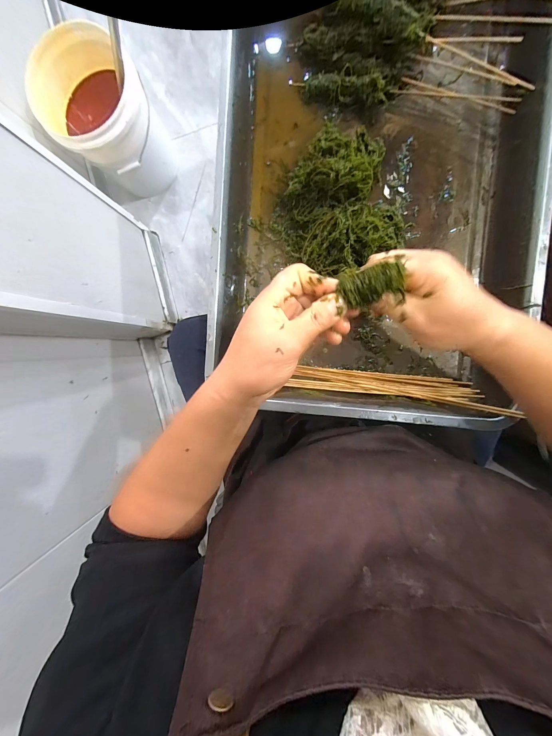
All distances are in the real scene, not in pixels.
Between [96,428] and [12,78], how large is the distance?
41.78 inches

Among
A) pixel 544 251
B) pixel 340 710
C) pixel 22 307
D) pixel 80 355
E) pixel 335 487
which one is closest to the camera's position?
pixel 340 710

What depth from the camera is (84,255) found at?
2.200 feet

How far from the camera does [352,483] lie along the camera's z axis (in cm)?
24.9

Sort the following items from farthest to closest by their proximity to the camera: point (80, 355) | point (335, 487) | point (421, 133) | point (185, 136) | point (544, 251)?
point (185, 136), point (80, 355), point (421, 133), point (544, 251), point (335, 487)

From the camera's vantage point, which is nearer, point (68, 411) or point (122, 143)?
point (68, 411)

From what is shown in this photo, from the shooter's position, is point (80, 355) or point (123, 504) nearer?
point (123, 504)

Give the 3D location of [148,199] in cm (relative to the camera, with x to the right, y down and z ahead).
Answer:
(-49.5, -65.7, 109.5)

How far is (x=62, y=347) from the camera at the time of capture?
701 mm

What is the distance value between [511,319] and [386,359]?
180mm

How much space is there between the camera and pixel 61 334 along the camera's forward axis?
70.2 cm

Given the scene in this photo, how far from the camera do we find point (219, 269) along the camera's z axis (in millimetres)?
363

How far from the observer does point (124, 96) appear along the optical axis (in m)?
0.762

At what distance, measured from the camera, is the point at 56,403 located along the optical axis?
25.71 inches

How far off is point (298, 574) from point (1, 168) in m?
0.789

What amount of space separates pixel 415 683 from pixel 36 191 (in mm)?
868

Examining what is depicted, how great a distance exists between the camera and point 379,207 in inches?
15.54

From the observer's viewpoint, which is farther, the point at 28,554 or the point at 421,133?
the point at 28,554

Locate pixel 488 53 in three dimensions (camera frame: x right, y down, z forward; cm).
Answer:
(28.0, -41.4, 37.1)

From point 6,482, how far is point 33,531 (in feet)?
0.365

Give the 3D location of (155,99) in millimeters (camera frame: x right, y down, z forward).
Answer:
(-445, -992, 1039)

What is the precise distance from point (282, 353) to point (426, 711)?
7.53 inches

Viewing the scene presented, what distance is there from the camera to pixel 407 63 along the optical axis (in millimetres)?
377
